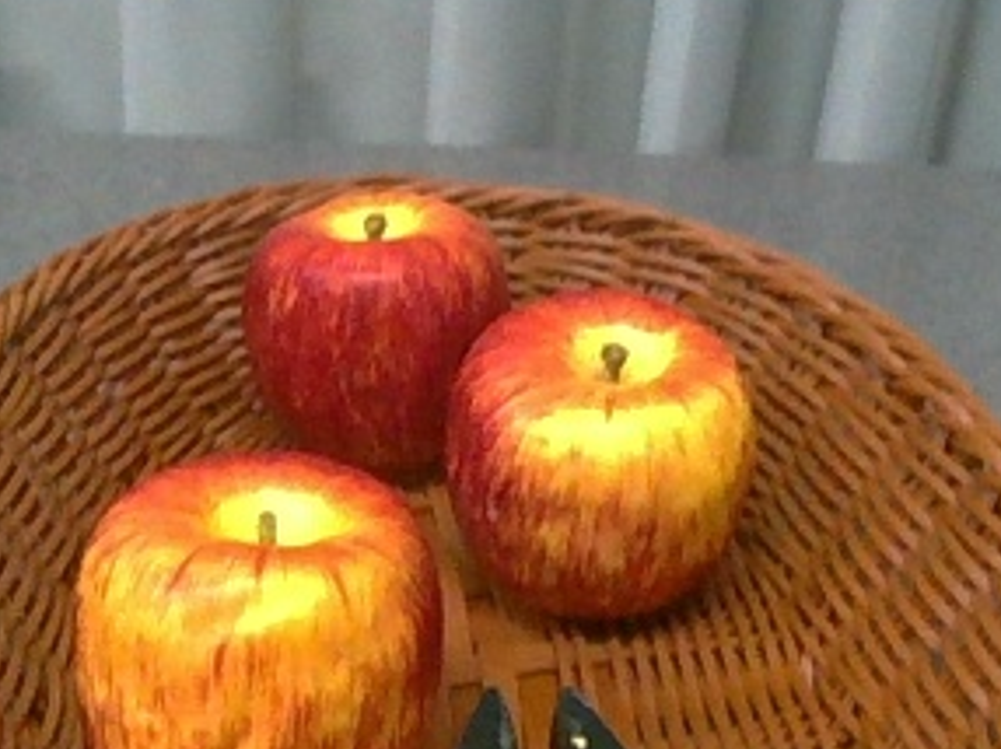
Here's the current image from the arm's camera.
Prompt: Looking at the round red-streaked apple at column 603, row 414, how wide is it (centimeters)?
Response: 6.7 cm

